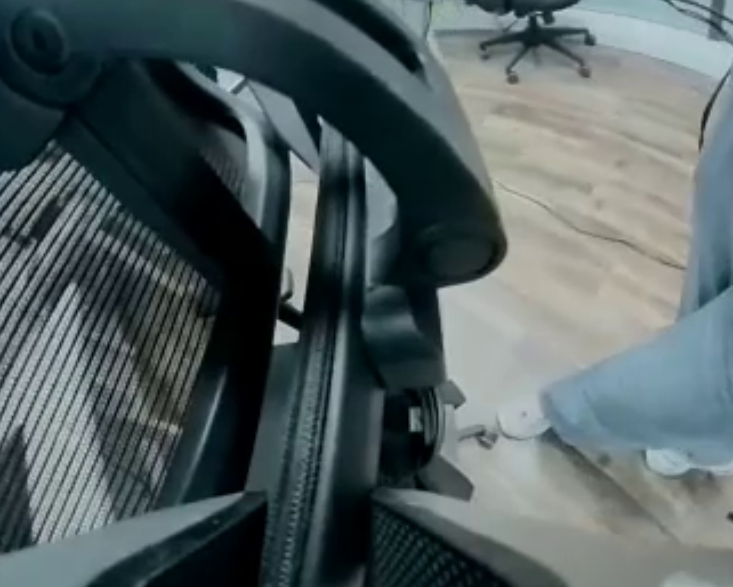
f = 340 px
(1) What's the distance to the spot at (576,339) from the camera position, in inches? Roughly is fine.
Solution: about 39 in
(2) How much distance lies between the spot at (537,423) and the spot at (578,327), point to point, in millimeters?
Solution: about 329 mm
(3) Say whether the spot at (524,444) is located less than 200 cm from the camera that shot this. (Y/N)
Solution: Y
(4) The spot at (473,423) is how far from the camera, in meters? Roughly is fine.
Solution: about 0.97 m
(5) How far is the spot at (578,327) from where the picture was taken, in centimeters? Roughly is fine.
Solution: about 102 cm
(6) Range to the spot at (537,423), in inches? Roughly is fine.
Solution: about 36 in
